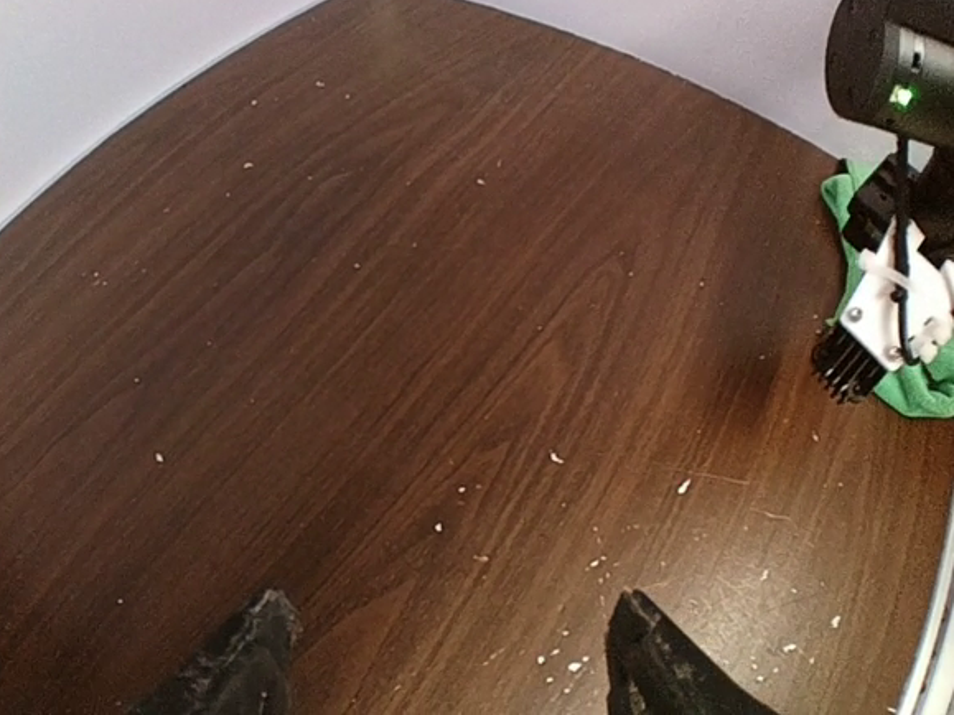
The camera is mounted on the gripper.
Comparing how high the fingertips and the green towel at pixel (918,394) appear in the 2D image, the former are lower.
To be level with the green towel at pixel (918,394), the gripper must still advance 162 mm.
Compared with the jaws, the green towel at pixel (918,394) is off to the right.
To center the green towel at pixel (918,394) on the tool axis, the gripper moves 300 mm to the right and 54 mm down.
